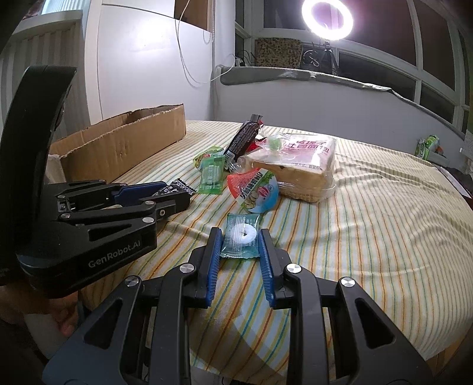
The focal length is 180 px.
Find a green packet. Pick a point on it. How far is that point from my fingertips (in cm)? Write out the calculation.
Where the fingertips would meet: pixel (238, 237), depth ≈ 12.9 cm
Green packet: pixel (212, 165), depth ≈ 18.8 cm
Ahead = object depth - fingertip depth = 18.8 - 12.9 = 5.9 cm
Right of the fingertips ≈ -2.7 cm
Down from the fingertips ≈ -6.0 cm
Distance = √(ahead² + right² + down²) = √(5.9² + (-2.7)² + (-6.0)²) = 8.8 cm
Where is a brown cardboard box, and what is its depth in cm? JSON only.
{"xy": [112, 146], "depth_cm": 17.3}
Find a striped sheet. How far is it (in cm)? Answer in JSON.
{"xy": [385, 191], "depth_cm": 17.3}
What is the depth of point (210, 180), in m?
0.18
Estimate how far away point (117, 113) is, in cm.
35.7
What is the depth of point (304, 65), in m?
1.09
